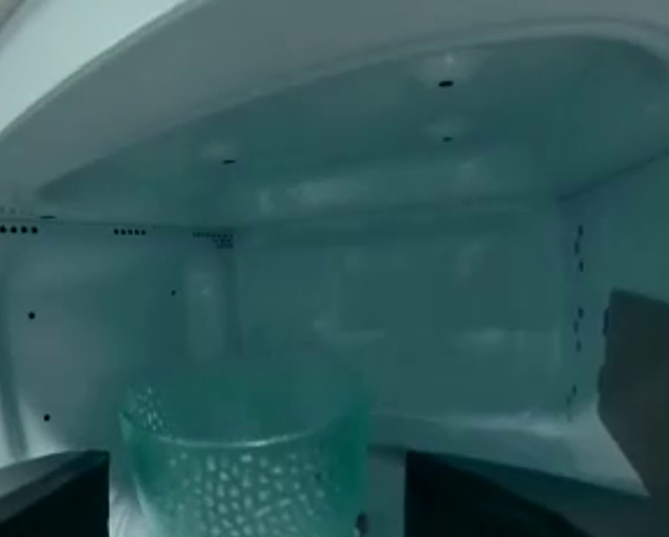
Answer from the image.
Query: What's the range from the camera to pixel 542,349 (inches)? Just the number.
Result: 9.6
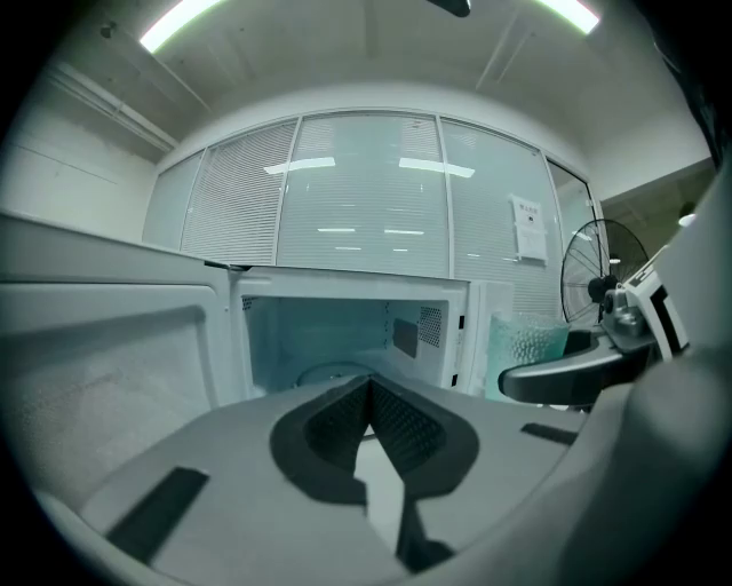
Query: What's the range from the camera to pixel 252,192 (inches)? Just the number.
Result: 40.3
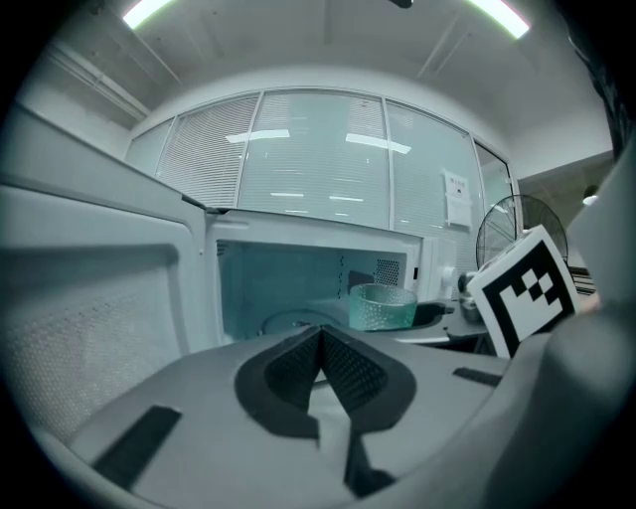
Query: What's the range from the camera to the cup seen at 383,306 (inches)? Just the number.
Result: 5.0
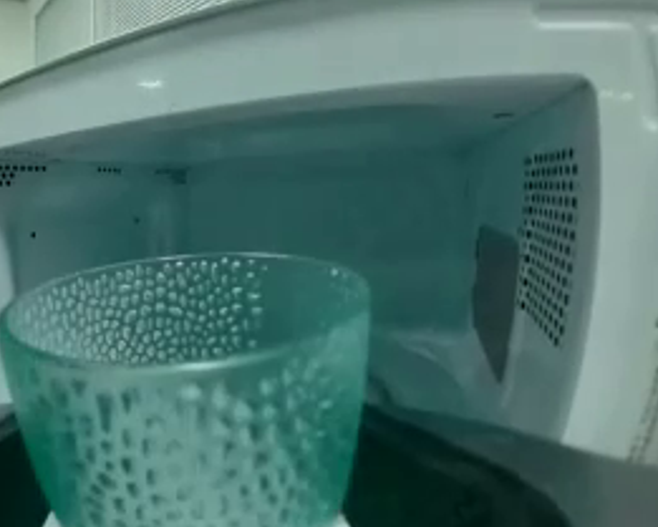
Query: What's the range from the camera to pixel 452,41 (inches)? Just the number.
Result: 3.8
